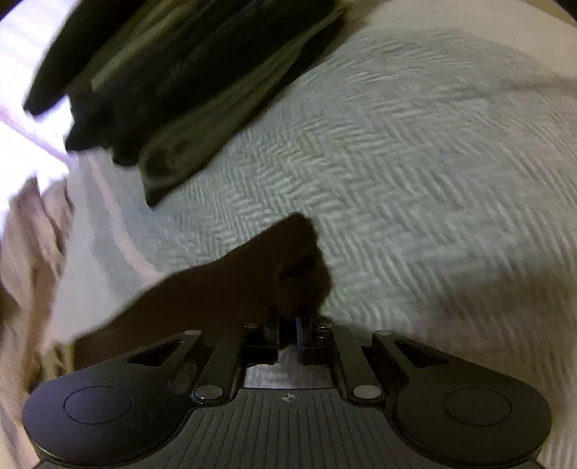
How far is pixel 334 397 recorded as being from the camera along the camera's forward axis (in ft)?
0.186

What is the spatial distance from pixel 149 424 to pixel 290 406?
0.032m

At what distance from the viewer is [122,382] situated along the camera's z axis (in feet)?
0.174

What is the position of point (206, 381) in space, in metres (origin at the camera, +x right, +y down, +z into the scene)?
(-0.022, 0.034, 0.060)

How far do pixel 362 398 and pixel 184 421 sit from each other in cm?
4.1

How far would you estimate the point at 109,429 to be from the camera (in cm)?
3.6

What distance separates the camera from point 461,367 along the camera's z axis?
0.198 feet

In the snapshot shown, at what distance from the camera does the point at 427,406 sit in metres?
0.048

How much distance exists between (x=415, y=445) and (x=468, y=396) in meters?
0.022

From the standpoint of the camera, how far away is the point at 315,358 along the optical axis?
94 mm

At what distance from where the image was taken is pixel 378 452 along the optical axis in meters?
0.038

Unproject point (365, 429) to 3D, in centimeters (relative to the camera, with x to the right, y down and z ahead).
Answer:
(1.5, 3.7, 4.5)

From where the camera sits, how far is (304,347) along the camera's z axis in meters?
0.093

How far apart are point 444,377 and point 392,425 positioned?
0.075ft

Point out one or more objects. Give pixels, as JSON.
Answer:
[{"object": "pale textured bedspread", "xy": [396, 162]}]
